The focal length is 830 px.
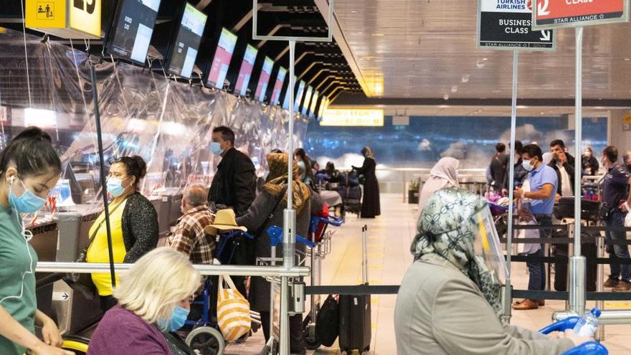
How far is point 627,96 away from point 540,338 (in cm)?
2620

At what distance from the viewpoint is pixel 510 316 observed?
4.01m

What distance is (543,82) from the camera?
21.4 m

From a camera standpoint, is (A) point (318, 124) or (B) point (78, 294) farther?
(A) point (318, 124)

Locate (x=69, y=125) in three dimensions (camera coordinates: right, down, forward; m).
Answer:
(-1.83, -0.39, 6.17)

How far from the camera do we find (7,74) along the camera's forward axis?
17.2ft

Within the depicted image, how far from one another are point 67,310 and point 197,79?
5439 millimetres

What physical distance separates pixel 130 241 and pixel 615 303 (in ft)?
19.7

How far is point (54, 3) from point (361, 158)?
28565 mm

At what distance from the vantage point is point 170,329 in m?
2.67

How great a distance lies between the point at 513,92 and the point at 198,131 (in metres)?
6.95

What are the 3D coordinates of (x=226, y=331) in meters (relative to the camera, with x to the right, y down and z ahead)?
(-0.57, 0.99, 5.31)

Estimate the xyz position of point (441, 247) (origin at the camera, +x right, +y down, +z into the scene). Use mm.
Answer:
(371, 205, 2438)

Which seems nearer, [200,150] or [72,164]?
[72,164]

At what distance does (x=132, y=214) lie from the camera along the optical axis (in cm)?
475

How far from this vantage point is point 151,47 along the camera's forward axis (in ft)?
26.7

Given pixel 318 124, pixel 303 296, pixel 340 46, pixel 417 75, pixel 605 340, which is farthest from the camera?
pixel 318 124

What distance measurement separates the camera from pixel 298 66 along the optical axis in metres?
20.5

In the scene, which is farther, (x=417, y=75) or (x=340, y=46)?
(x=417, y=75)

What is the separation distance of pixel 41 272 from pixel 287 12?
10026 mm

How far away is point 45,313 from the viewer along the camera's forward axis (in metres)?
5.25

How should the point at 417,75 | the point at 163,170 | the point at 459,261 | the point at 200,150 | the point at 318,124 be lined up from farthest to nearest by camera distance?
the point at 318,124
the point at 417,75
the point at 200,150
the point at 163,170
the point at 459,261

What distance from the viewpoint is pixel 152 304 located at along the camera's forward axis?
2.43 metres
